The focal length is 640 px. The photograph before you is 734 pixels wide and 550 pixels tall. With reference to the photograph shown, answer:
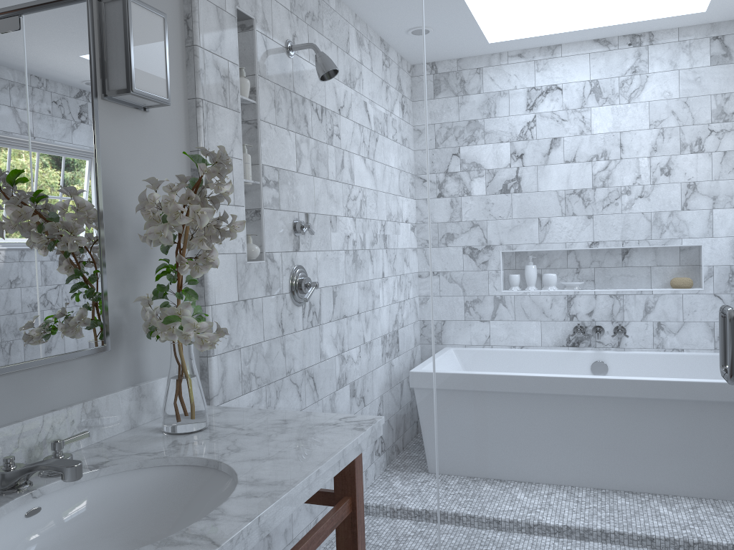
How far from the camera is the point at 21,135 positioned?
4.53 ft

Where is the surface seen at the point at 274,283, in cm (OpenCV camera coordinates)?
(-73, 6, 499)

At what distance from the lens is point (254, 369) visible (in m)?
4.65

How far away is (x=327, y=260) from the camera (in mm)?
5290

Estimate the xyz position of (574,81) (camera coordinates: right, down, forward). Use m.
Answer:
(2.03, -1.89, 6.22)

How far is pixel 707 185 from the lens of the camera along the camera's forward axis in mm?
5510

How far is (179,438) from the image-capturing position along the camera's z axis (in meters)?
1.59

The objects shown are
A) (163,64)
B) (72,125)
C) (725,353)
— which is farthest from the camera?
(725,353)

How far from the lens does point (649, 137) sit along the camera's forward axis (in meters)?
5.81

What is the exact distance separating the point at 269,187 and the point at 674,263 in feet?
11.5

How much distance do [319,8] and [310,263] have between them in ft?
8.73

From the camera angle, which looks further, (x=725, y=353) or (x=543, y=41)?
(x=543, y=41)

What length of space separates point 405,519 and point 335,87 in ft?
12.7

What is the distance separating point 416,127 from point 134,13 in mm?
5271

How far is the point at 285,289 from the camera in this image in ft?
16.4

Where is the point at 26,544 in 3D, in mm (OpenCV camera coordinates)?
(-660, 523, 1233)

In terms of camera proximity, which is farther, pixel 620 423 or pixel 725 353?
pixel 620 423

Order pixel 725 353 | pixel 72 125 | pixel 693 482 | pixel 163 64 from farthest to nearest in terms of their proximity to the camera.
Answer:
pixel 693 482, pixel 725 353, pixel 163 64, pixel 72 125

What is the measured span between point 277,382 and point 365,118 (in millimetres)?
2806

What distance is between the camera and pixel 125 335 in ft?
5.60

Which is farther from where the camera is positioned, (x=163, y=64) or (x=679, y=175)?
(x=679, y=175)

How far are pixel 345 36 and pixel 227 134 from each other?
1711 millimetres

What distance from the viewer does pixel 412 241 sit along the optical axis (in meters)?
6.23
